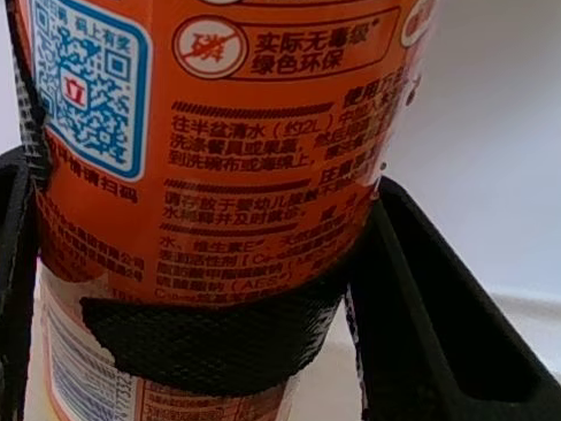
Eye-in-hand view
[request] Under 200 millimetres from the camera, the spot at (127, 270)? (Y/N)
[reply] Y
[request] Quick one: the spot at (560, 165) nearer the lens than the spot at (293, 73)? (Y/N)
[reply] N
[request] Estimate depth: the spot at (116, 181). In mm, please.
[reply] About 95 millimetres
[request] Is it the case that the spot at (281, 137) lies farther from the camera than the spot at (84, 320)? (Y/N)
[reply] N
